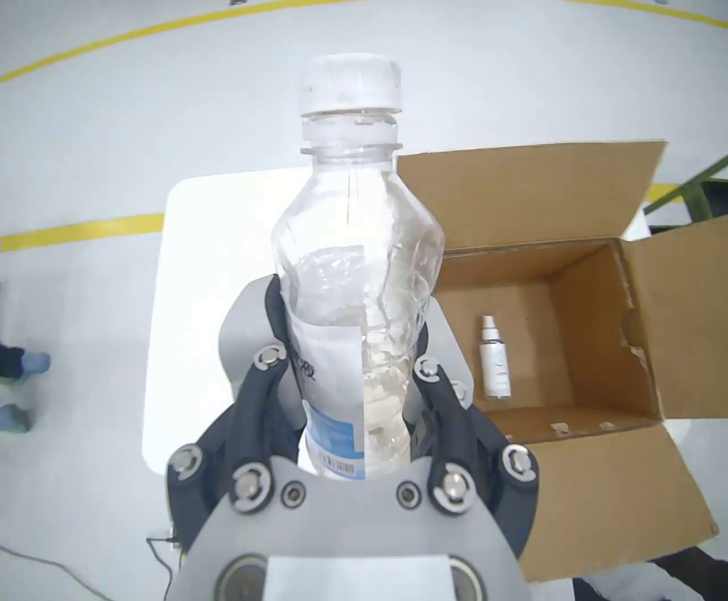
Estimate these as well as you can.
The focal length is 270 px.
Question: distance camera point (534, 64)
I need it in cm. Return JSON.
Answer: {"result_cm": 137.1}

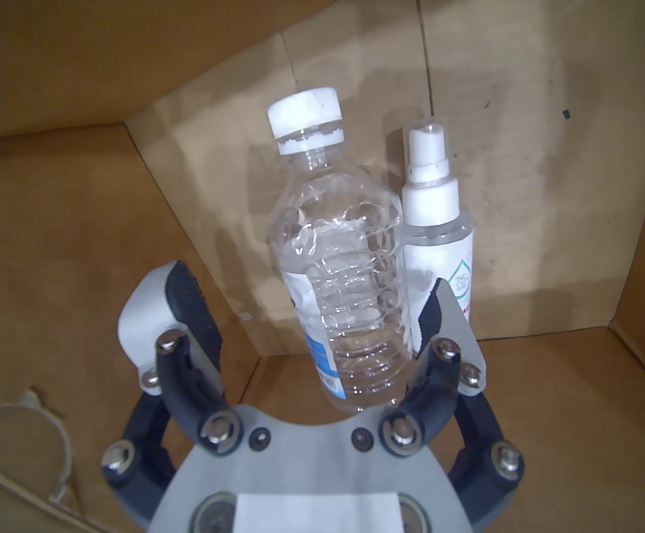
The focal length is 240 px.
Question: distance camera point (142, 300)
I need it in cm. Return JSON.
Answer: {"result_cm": 8.8}

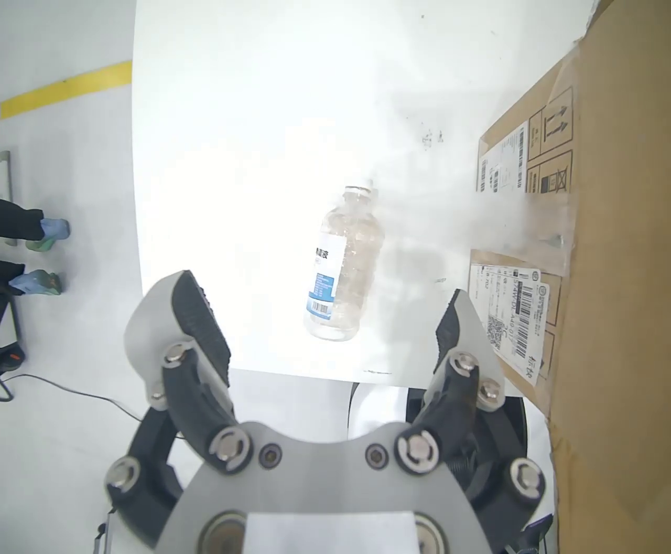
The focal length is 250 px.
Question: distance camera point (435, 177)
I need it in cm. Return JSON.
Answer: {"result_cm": 29.1}

